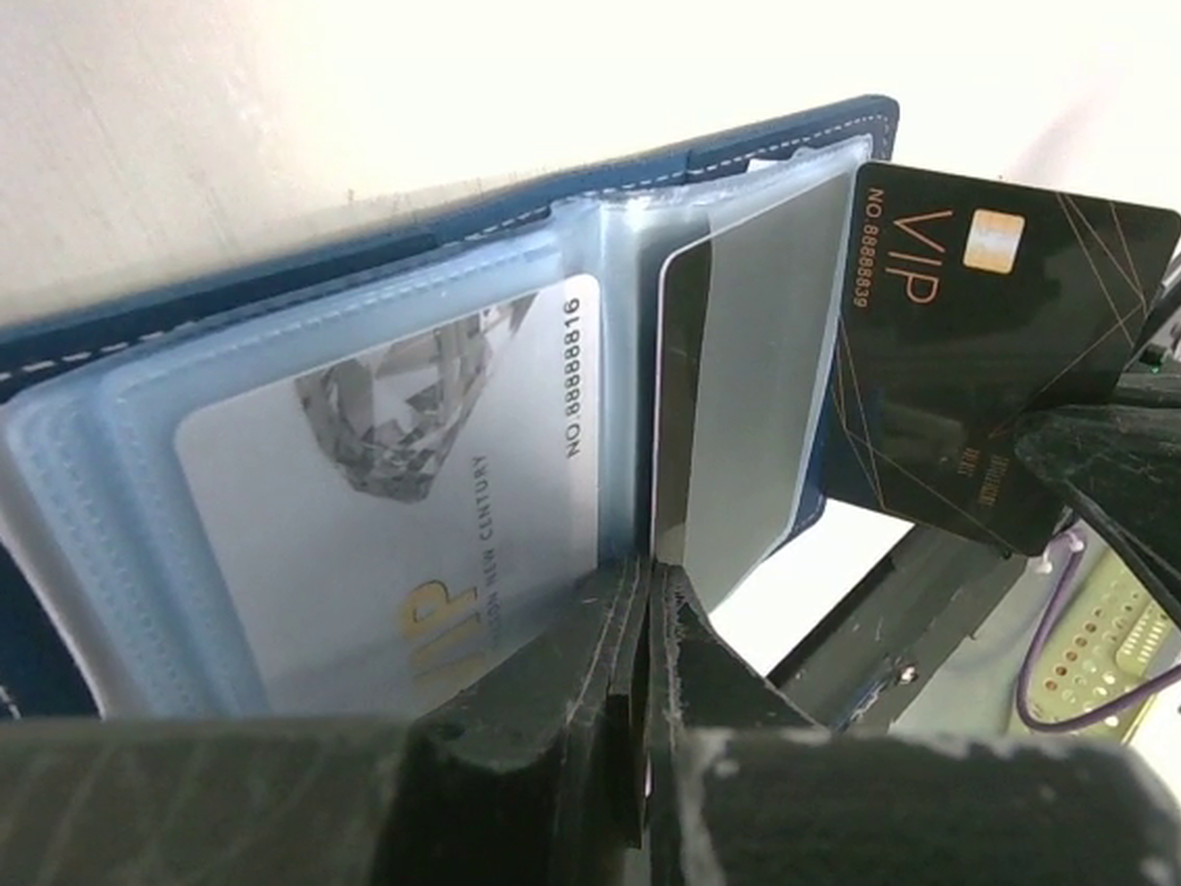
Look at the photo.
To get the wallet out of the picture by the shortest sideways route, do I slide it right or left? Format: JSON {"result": "left"}
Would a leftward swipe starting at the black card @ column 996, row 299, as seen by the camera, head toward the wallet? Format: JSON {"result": "yes"}
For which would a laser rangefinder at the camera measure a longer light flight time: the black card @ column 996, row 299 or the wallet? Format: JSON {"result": "the black card"}
